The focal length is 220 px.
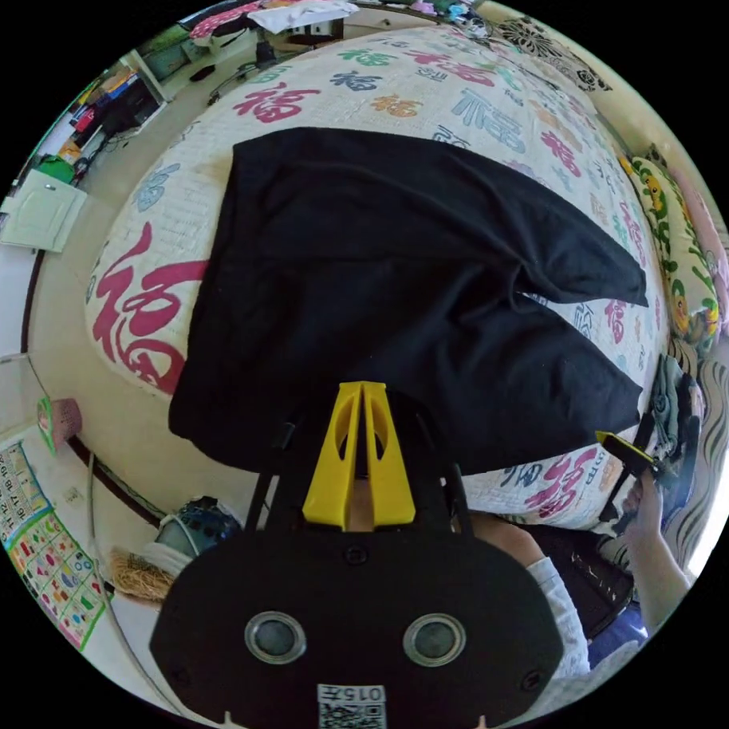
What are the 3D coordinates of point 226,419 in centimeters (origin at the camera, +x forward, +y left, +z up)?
(13.9, 9.9, -3.8)

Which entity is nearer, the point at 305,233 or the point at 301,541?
the point at 301,541

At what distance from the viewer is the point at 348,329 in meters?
0.16

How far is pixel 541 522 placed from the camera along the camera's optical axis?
27.2 cm

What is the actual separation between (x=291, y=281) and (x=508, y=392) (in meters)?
0.21

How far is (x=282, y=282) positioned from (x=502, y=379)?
20.5 centimetres

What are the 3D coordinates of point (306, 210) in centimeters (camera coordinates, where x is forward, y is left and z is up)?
(15.1, 4.5, 12.2)

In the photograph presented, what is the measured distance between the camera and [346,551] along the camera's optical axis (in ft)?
0.14

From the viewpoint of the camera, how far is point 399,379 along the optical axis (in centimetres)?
17.3

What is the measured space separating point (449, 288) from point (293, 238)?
128 mm

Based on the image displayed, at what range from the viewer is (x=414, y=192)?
6.30 inches

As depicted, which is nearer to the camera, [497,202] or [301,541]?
[301,541]

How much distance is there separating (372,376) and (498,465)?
169 mm

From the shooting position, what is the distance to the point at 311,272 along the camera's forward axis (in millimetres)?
155

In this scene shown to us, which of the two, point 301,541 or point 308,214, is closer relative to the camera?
point 301,541

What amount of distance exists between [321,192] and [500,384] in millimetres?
229

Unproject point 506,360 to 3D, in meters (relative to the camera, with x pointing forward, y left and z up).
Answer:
(0.187, -0.133, 0.005)

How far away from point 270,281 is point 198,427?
0.388 feet

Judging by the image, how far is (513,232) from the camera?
17.5cm

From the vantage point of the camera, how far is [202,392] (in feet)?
0.45

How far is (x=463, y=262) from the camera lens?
171mm
